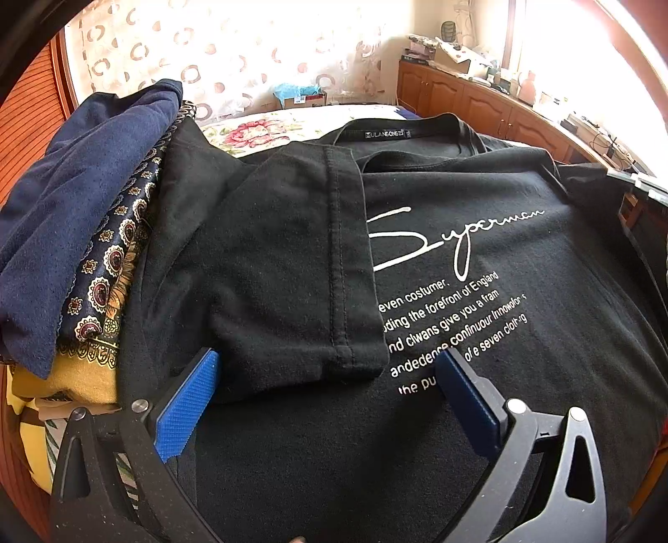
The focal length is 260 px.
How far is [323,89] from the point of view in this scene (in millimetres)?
1554

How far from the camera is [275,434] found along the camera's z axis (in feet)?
0.308

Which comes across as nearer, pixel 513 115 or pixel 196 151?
pixel 196 151

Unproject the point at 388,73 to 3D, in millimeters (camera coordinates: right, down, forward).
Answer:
(495, -1675, 1544)

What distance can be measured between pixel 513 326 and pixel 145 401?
177 millimetres

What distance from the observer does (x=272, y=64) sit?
4.282 feet

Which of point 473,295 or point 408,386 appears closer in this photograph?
point 408,386

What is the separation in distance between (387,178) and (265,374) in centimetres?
15.4

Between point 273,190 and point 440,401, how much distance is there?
0.155 metres

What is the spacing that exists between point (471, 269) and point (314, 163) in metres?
0.131

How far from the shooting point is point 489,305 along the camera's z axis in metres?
0.126

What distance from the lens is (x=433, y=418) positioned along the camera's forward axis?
0.095 metres

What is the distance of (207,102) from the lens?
1.364m

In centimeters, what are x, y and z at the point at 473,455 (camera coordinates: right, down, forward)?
(6.6, 7.8, 8.2)

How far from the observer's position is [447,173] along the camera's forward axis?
186 millimetres

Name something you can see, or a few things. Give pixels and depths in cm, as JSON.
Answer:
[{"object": "black knit tee", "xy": [480, 201], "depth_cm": 18.1}]

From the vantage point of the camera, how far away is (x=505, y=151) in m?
0.225

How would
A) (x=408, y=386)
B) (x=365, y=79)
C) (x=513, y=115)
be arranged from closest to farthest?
(x=408, y=386) → (x=513, y=115) → (x=365, y=79)
